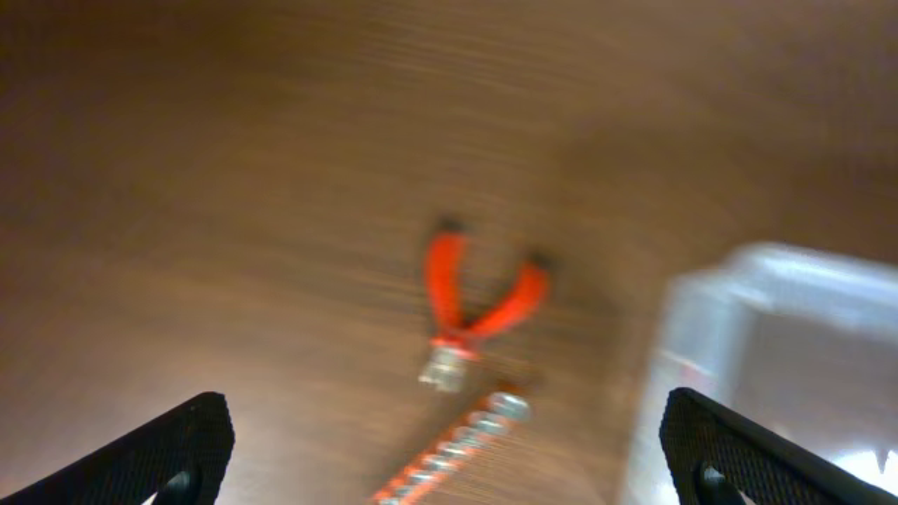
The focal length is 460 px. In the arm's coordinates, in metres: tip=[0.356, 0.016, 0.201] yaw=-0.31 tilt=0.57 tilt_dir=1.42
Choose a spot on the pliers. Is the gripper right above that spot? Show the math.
Pliers: at (459, 338)
Spot straight below the gripper: (480, 339)
Error right in the image ≈ -0.014 m
Error up in the image ≈ 0.001 m
Image right, in the arm's axes = (cos(yaw), sin(yaw)) = (cos(-0.31), sin(-0.31)) = (0.952, -0.305)
Image up, in the arm's axes = (-sin(yaw), cos(yaw)) = (0.305, 0.952)
Move = error right * image right + error up * image up = -0.014 * (0.952, -0.305) + 0.001 * (0.305, 0.952) = (-0.013, 0.005) m
Goal = tip + move = (0.356, 0.016) + (-0.013, 0.005) = (0.343, 0.021) m
Distance to move = sqrt((-0.013)^2 + 0.005^2) = 0.014 m
Lined up (within 0.02 m)? 0.014 < 0.02, so yes
